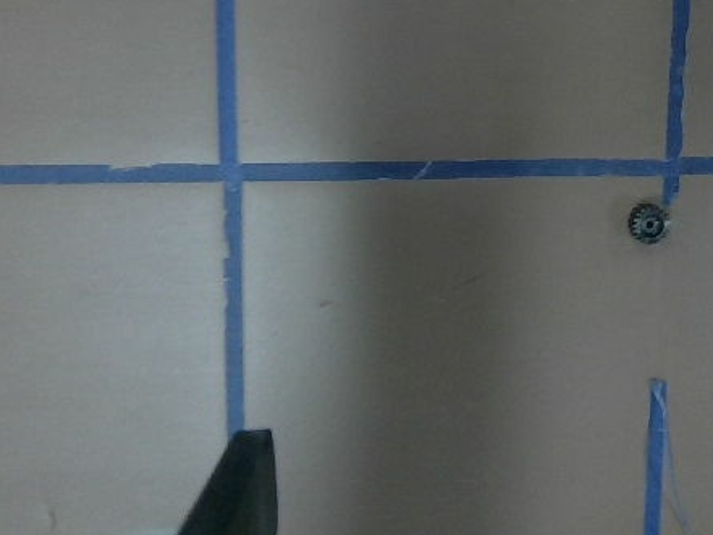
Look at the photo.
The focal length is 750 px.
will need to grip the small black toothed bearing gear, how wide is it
Around 0.023 meters across.
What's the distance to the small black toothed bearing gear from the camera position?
About 0.418 meters from the camera.
